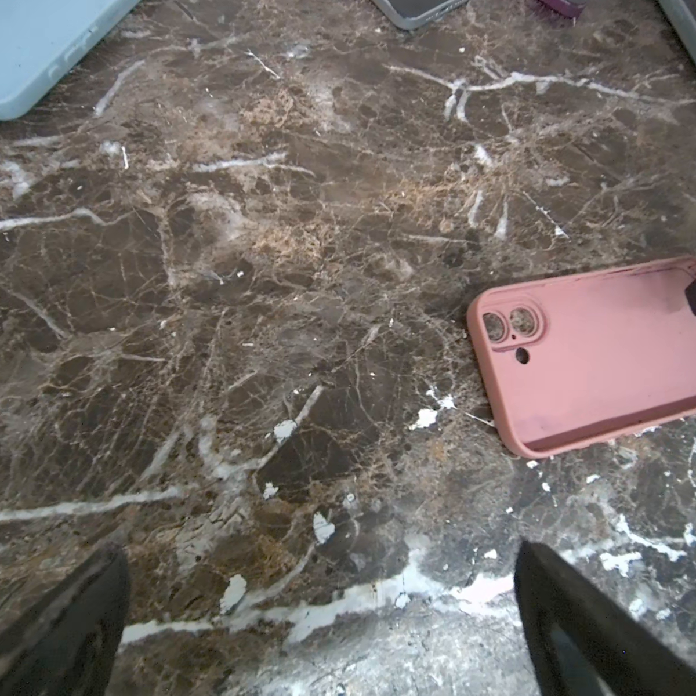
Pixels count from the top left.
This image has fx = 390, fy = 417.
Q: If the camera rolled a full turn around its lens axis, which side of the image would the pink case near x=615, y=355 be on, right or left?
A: right
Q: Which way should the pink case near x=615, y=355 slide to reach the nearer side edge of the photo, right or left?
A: right
